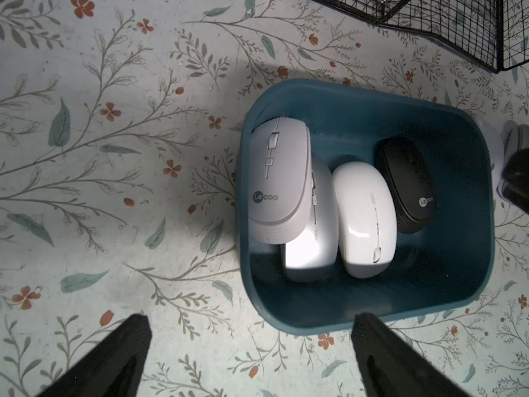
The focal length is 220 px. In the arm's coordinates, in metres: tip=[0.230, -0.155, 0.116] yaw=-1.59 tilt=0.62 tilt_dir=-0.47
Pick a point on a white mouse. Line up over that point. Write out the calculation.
White mouse: pixel (277, 182)
Spot straight below the gripper: (211, 269)
Error right in the picture: about 0.041 m
Error up in the picture: about 0.067 m
Picture right, in the arm's axes = (cos(yaw), sin(yaw)) = (cos(-1.59), sin(-1.59)) = (-0.019, -1.000)
Picture up, in the arm's axes = (-sin(yaw), cos(yaw)) = (1.000, -0.019)
Move = error right * picture right + error up * picture up = 0.041 * (-0.019, -1.000) + 0.067 * (1.000, -0.019) = (0.066, -0.042) m
Target = tip + move = (0.230, -0.155) + (0.066, -0.042) = (0.296, -0.197) m
Length of the move = sqrt(0.066^2 + (-0.042)^2) = 0.078 m
Lined up already (within 0.02 m)? 0.078 >= 0.02, so no
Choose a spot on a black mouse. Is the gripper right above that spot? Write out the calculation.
Black mouse: pixel (407, 186)
Spot straight below the gripper: (211, 269)
Error right in the picture: about 0.192 m
Error up in the picture: about 0.072 m
Picture right, in the arm's axes = (cos(yaw), sin(yaw)) = (cos(-1.59), sin(-1.59)) = (-0.019, -1.000)
Picture up, in the arm's axes = (-sin(yaw), cos(yaw)) = (1.000, -0.019)
Move = error right * picture right + error up * picture up = 0.192 * (-0.019, -1.000) + 0.072 * (1.000, -0.019) = (0.068, -0.193) m
Target = tip + move = (0.230, -0.155) + (0.068, -0.193) = (0.298, -0.348) m
Length of the move = sqrt(0.068^2 + (-0.193)^2) = 0.205 m
Lined up (within 0.02 m)? 0.205 >= 0.02, so no
